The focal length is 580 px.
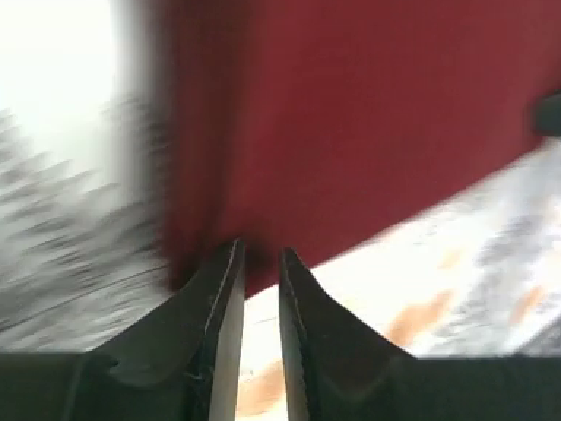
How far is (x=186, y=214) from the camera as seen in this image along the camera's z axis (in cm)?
16.1

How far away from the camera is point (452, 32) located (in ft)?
0.707

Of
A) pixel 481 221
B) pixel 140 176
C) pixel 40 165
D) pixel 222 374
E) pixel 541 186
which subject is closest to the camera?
pixel 222 374

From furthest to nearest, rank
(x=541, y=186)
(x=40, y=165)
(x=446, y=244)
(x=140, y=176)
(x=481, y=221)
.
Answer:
(x=541, y=186), (x=481, y=221), (x=446, y=244), (x=140, y=176), (x=40, y=165)

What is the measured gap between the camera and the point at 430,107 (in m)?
0.228

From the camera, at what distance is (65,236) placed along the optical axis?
13.5cm

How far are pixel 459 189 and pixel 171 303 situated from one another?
0.221 m

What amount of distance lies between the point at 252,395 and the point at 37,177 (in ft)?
0.474

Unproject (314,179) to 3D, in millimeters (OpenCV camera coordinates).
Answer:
(11, -11, 193)

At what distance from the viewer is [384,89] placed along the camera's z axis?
0.201 m

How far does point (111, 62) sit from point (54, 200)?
3.4cm

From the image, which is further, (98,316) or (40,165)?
(98,316)

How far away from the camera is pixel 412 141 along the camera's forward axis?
0.231m

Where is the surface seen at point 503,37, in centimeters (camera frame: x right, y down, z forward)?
(9.5, -7.4, 24.5)

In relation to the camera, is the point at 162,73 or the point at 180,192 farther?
the point at 180,192

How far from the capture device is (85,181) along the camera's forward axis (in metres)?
0.133

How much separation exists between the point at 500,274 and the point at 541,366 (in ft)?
1.437

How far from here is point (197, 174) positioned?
156mm

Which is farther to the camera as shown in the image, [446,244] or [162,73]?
[446,244]

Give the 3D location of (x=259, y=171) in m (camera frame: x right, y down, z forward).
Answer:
(-0.006, -0.012, 0.171)

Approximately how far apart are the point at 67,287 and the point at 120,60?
58 mm

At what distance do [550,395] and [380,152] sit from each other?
0.620 ft

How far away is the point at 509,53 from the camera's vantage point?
0.253 m
